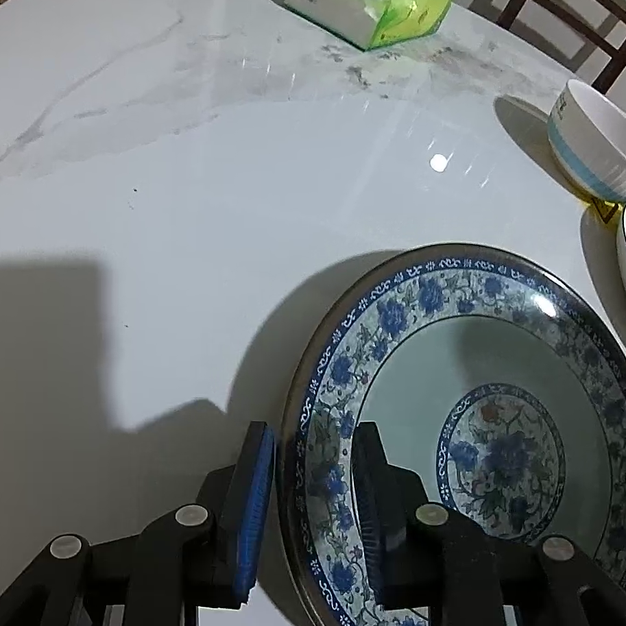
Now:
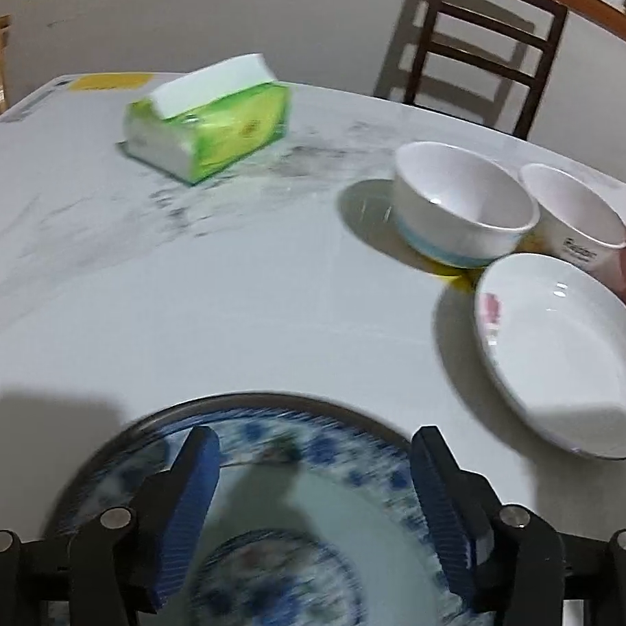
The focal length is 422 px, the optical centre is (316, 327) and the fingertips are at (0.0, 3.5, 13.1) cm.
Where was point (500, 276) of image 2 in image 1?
out of view
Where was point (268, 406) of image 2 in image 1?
[505, 266]
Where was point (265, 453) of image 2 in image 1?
[497, 309]
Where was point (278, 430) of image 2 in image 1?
[512, 290]
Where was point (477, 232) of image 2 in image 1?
out of view
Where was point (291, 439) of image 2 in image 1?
[517, 301]
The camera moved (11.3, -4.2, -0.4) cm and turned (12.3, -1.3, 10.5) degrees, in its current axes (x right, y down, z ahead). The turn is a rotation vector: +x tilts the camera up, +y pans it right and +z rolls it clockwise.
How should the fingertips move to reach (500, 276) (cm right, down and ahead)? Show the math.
Match in image 1: out of view, so can't triangulate
Depth ≈ 27.9 cm
Right of the camera ≈ 13.2 cm
Down from the camera ≈ -3.6 cm
Offset = (right, down, depth) - fingertips = (13.2, -3.6, 27.9) - (0.0, 3.5, 13.1) = (13.2, -7.1, 14.8) cm
If I closed now, would that point be between the fingertips? no
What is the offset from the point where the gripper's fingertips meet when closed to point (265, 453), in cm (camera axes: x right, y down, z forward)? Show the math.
Match in image 1: (497, 309)
Lens distortion: small
With the camera's turn undone = (497, 309) rotated by (-12.3, 1.3, -10.5) degrees = (511, 366)
Shift in x = 511 - 265 = 246 px
Pixels from centre = 511 - 316 = 195 px
Depth = (focal length * move right - pixels from centre * move ahead) / shift = (422 * 11.3 - 195 * (-0.4)) / 246 = (4768.6 - (-78)) / 246 = 4846.6 / 246 = 19.7 cm
Right of the camera ≈ -2.4 cm
Down from the camera ≈ 6.1 cm
Offset = (right, down, depth) - fingertips = (-2.4, 6.1, 19.7) - (0.0, 3.5, 13.1) = (-2.4, 2.6, 6.6) cm
If I closed now, would that point be between the fingertips? no
